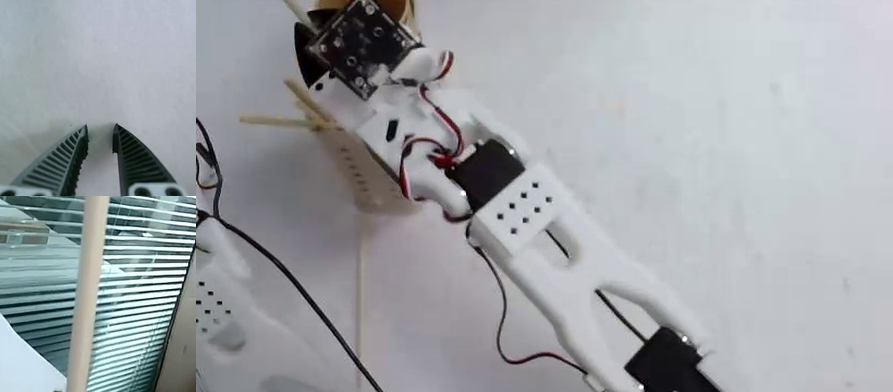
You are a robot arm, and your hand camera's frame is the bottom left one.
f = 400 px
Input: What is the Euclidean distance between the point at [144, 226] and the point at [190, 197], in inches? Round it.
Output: 6 in.
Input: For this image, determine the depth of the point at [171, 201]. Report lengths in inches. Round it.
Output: 41 in.
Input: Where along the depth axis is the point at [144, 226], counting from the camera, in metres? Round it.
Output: 1.02 m.
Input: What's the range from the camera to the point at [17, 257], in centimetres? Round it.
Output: 81 cm.
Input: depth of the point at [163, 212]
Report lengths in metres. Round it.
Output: 1.04 m.
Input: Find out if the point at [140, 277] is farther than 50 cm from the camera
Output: Yes.
